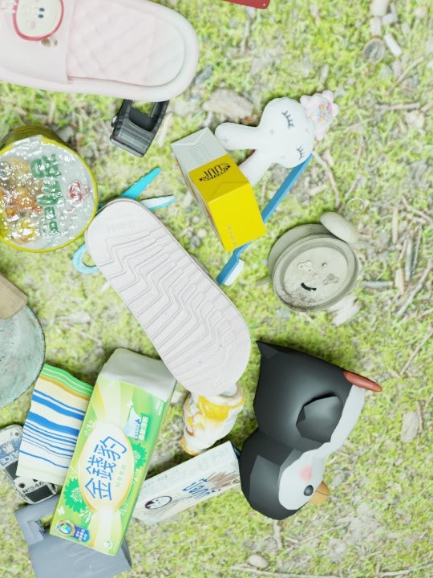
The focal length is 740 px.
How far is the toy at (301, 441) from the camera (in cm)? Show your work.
Edge pixels: (322, 359), (254, 509)
True size ≈ 18.4 cm
Apparent size = √((322 - 254)² + (509 - 359)²) = 165 px
Distance = focal length · true size / apparent size = 740 · 18.4 / 165 = 82.5 cm
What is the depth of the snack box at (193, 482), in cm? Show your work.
Edge pixels: (133, 510), (238, 460)
True size ≈ 14.0 cm
Apparent size = √((238 - 133)² + (510 - 460)²) = 116 px
Distance = focal length · true size / apparent size = 740 · 14.0 / 116 = 89.3 cm
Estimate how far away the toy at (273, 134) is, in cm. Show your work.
Edge pixels: (222, 146), (333, 94)
True size ≈ 12.0 cm
Apparent size = √((333 - 222)² + (146 - 94)²) = 123 px
Distance = focal length · true size / apparent size = 740 · 12.0 / 123 = 72.2 cm
